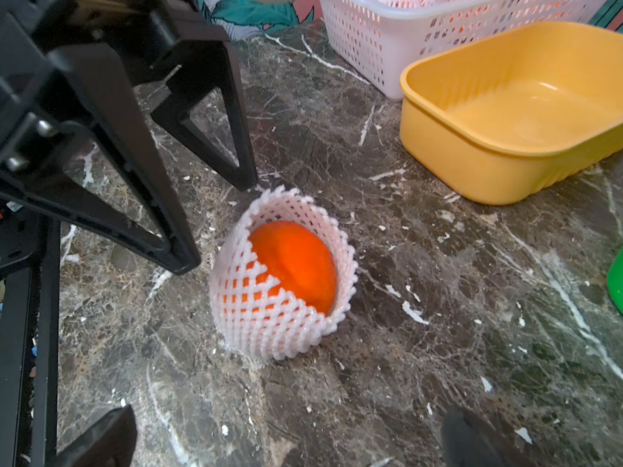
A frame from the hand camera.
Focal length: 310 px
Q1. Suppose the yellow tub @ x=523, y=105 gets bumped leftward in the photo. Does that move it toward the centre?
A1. Yes

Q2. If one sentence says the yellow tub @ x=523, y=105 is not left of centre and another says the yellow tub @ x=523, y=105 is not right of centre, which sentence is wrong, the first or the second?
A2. The second

